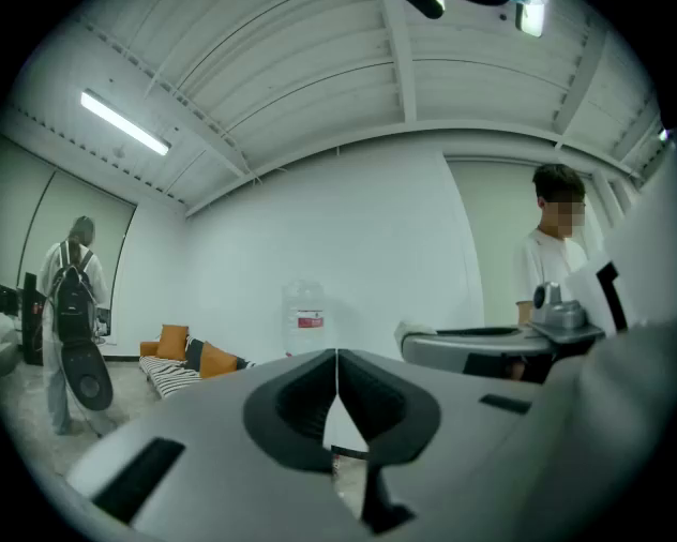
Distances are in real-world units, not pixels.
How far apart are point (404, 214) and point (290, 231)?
980 millimetres

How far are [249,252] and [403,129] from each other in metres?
1.925

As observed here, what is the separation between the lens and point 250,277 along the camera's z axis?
147.1 cm

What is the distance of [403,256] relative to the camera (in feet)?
3.452

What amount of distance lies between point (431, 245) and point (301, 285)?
88.8 centimetres

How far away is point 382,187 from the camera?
122.9cm

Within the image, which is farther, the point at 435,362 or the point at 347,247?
the point at 347,247

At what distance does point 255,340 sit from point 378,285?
115.9 centimetres

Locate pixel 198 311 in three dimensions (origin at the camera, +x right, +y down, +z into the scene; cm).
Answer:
(-182.8, 52.4, 169.6)

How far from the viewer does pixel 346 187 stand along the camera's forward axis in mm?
1346

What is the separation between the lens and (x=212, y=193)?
6.327 ft

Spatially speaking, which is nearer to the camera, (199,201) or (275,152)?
(275,152)

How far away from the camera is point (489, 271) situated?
34.81 inches

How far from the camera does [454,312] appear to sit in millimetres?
860

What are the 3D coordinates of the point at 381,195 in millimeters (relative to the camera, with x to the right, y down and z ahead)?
(351, -614, 1217)

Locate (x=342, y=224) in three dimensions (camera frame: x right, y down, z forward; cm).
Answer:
(3.0, -37.5, 126.7)

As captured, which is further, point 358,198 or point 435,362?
point 358,198

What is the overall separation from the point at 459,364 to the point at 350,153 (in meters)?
1.867

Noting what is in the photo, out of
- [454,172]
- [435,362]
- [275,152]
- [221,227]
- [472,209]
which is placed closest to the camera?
[435,362]

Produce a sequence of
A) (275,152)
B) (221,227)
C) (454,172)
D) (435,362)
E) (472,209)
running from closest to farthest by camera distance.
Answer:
(435,362) < (472,209) < (454,172) < (275,152) < (221,227)

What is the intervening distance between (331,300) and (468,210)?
127.8 centimetres

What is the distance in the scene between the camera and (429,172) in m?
1.132

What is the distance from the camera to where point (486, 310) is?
83.4cm
